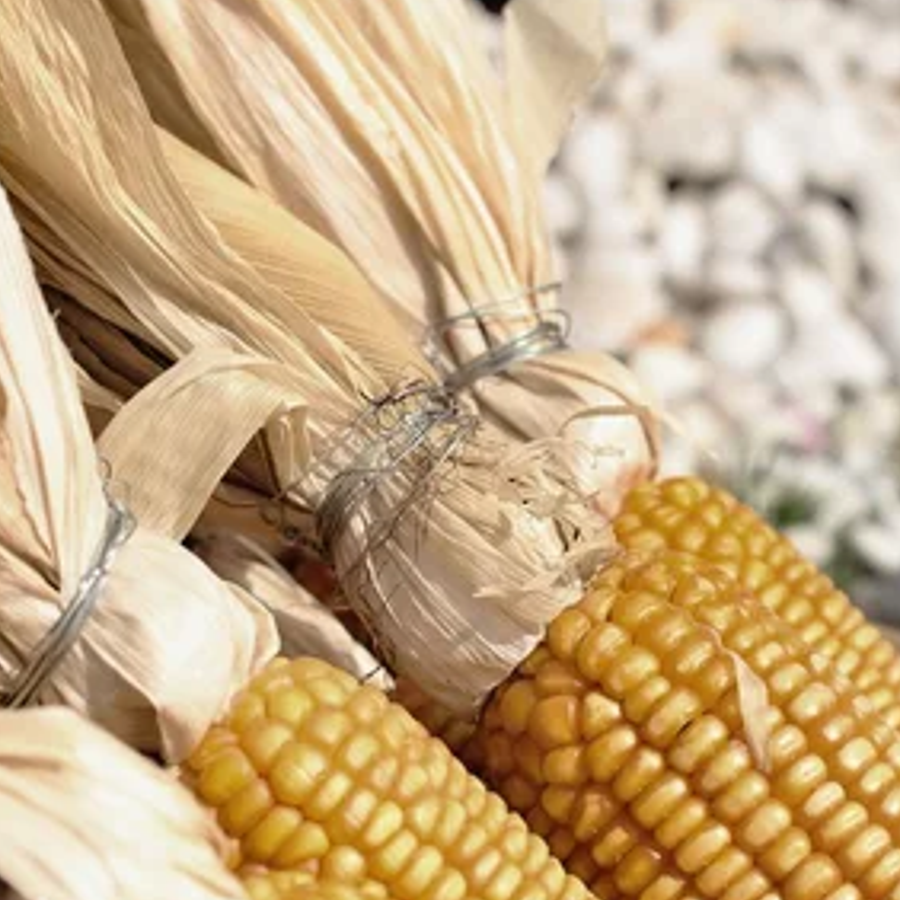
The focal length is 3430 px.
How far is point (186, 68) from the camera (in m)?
0.67
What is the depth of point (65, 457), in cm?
60.5
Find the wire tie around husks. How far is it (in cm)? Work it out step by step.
Position in the image: (71, 611)
Edge pixels: (17, 710), (126, 505)
Size in pixels = sqrt((126 - 17)^2 + (710 - 505)^2) = 232 px
Actual size ≈ 4.0 cm
Depth = focal length * actual size / size in pixels = 3430 * 4.0 / 232 = 59.1 cm
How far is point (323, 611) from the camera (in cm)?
66.4
